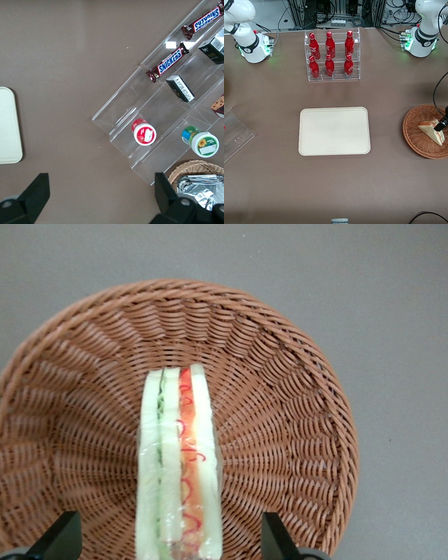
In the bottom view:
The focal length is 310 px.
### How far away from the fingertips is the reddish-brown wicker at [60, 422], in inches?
approximately 6.2 in

